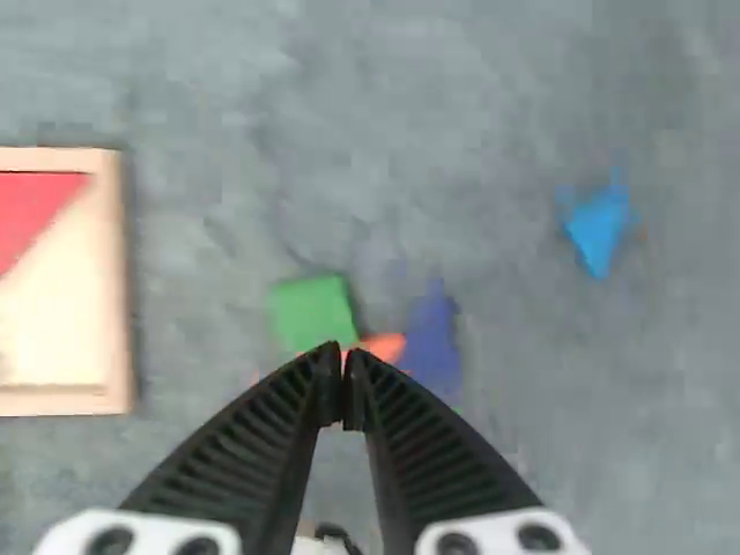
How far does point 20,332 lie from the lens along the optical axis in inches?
9.81

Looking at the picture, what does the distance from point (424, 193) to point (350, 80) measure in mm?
61

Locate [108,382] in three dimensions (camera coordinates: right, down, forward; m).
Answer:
(-0.123, 0.053, 0.252)

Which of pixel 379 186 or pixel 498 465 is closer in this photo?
pixel 498 465

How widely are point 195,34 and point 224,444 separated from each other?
19.9 centimetres

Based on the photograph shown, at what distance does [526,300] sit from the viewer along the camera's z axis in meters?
0.259

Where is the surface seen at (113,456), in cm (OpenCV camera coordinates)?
(-12.6, 9.2, 26.5)

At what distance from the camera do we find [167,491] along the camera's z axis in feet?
0.266

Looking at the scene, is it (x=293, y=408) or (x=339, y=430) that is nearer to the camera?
(x=293, y=408)

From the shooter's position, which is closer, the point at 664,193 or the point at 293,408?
the point at 293,408

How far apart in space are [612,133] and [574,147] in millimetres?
19

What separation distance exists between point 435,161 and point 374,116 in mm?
35

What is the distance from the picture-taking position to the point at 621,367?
267 mm

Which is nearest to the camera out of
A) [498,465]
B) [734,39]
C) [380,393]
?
[498,465]

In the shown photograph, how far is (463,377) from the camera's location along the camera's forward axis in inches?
10.42

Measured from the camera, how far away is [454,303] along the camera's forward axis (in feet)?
0.845

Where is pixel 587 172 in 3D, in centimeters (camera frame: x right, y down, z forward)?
(10.5, -4.7, 24.8)

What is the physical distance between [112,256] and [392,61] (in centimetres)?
15.6

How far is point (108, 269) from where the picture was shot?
0.245 metres

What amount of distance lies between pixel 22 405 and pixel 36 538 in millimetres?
76

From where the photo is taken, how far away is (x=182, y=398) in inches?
10.26

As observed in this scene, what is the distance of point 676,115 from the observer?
24.6 cm

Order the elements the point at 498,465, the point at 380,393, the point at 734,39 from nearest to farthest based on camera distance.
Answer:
the point at 498,465 → the point at 380,393 → the point at 734,39
